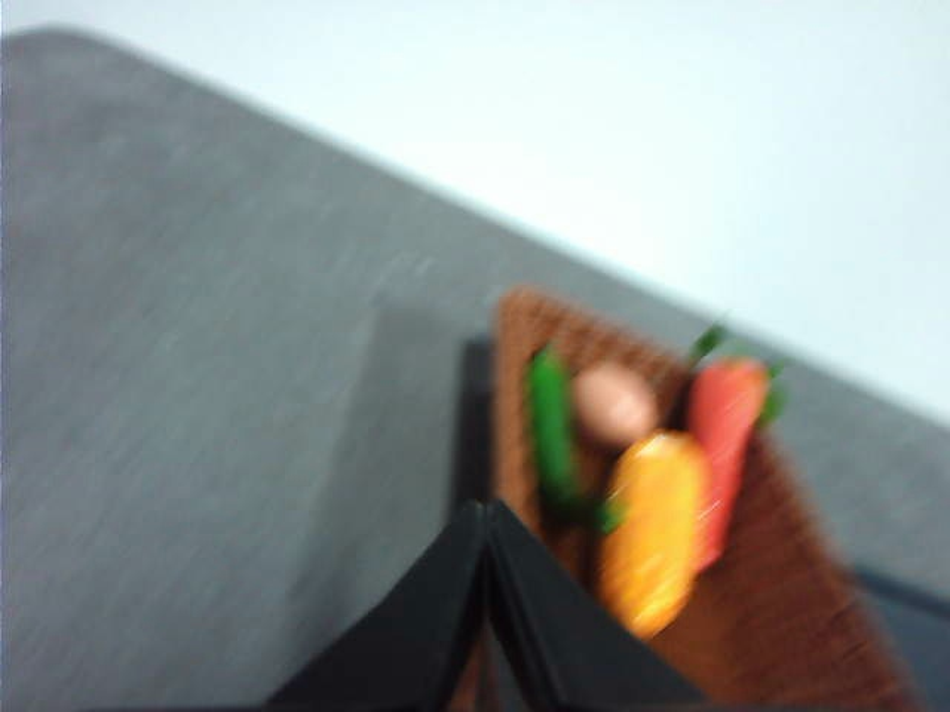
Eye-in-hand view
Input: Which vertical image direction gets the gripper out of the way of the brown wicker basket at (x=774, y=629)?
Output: Up.
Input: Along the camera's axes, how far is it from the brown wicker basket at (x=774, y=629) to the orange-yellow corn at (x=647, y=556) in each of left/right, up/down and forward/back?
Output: Left 2.8 inches, up 1.9 inches, back 1.5 inches.
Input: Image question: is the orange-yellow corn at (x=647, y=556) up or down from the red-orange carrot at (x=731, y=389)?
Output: Down.
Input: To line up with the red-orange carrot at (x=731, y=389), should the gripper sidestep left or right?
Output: Right.
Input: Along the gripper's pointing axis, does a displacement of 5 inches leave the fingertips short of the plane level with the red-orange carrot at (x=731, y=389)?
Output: Yes.
